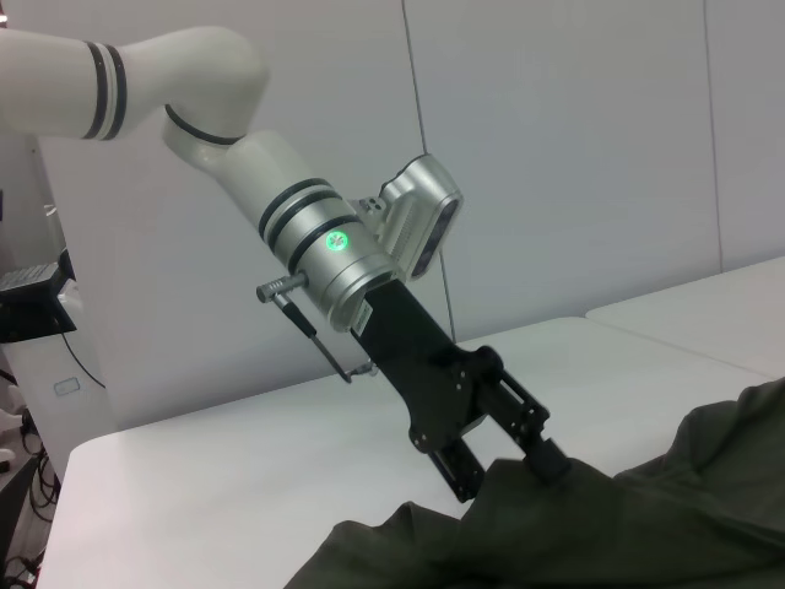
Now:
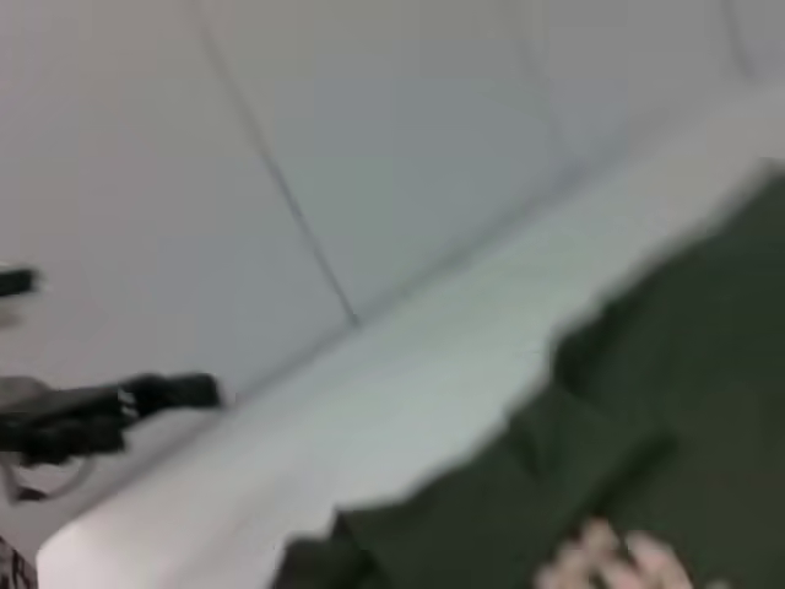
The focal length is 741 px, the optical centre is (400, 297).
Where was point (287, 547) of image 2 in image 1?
[333, 528]
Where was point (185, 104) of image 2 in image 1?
[371, 65]
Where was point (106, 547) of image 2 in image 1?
[142, 463]
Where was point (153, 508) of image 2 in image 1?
[200, 443]
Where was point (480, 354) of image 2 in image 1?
[588, 409]
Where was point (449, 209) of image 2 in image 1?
[588, 259]
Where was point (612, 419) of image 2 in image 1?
[745, 525]
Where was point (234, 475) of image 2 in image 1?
[291, 440]
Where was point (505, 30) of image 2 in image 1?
[710, 100]
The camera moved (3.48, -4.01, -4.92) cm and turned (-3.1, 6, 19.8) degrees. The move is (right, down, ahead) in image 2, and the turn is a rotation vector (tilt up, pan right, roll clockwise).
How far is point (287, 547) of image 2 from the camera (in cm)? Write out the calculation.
In image 1: (333, 528)
Lens distortion: small
Without the rotation = (333, 528) rotated by (3.1, -6, -19.8) degrees = (332, 509)
Shift in x = 332 - 287 = 45 px
Pixels from centre = 332 - 400 = -68 px
Depth = (focal length * move right - pixels from centre * move ahead) / shift = (741 * 3.48 - (-68) * (-4.92)) / 45 = (2578.68 - 334.56) / 45 = 2244.12 / 45 = 49.9 cm
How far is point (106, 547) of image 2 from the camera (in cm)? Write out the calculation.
In image 1: (142, 463)
Lens distortion: small
Without the rotation = (142, 463) rotated by (3.1, -6, -19.8) degrees = (125, 520)
Shift in y = 520 - 547 = -27 px
Pixels from centre = 520 - 297 = 223 px
Depth = (focal length * move down - pixels from centre * move ahead) / shift = (741 * (-4.01) - 223 * (-4.92)) / (-27) = (-2971.41 - (-1097.16)) / (-27) = -1874.25 / (-27) = 69.4 cm
